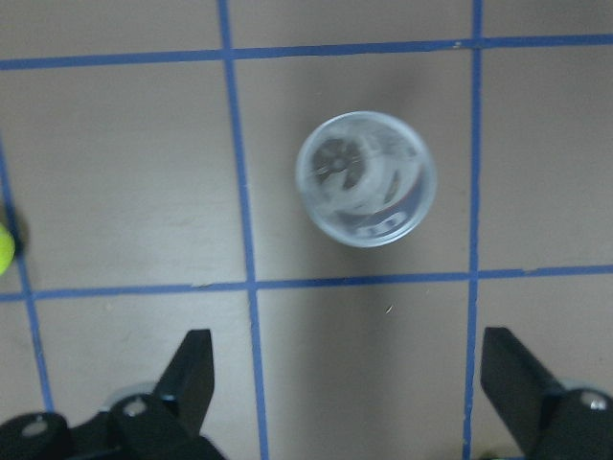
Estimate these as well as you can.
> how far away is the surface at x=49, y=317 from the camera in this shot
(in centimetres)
48.7 centimetres
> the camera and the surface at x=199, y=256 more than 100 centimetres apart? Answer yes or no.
No
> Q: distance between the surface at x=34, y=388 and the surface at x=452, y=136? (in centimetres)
53.5 centimetres
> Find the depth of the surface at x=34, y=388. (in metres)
0.503 metres
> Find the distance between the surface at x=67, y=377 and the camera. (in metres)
0.502 metres
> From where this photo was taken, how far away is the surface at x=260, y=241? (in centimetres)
47.5 centimetres
